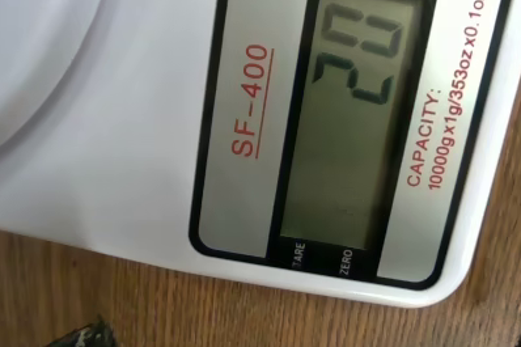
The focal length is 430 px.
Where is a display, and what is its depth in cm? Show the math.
Location: (367, 17)
Edges: (301, 107), (396, 123)
Apparent size = √((396 - 301)² + (123 - 107)²) = 96 px
Physical size ≈ 2.0 cm
Depth = focal length · physical size / apparent size = 430 · 2.0 / 96 = 9.0 cm
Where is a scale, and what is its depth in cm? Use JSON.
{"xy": [231, 122], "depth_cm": 8.7}
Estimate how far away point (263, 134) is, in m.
0.088
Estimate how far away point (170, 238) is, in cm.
9.2
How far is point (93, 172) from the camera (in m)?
0.090
